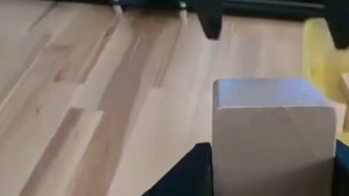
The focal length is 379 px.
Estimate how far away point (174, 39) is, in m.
0.561
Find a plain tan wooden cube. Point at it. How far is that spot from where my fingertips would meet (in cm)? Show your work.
Where the fingertips would meet: at (264, 157), depth ≈ 10.9 cm
Plain tan wooden cube: at (274, 156), depth ≈ 9.2 cm
Forward = object depth − fingertip depth = 9.2 − 10.9 = -1.7 cm
Right of the fingertips ≈ 0.1 cm
Down from the fingertips ≈ -0.3 cm
Total distance = √(forward² + right² + down²) = √((-1.7)² + 0.1² + (-0.3)²) = 1.7 cm
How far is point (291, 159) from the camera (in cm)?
9.2
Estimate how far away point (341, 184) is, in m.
0.080
